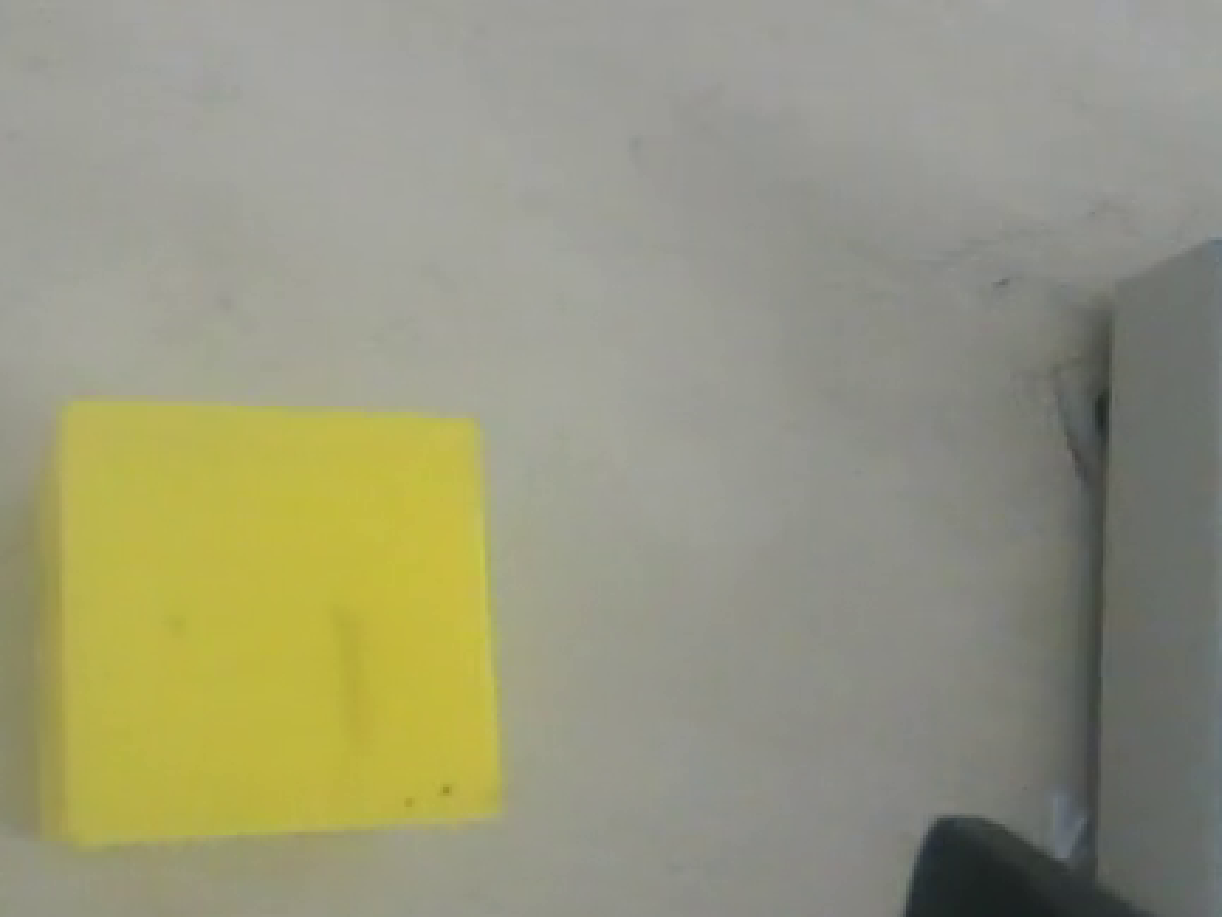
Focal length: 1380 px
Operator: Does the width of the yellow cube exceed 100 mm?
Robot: no
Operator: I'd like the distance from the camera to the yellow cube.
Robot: 186 mm
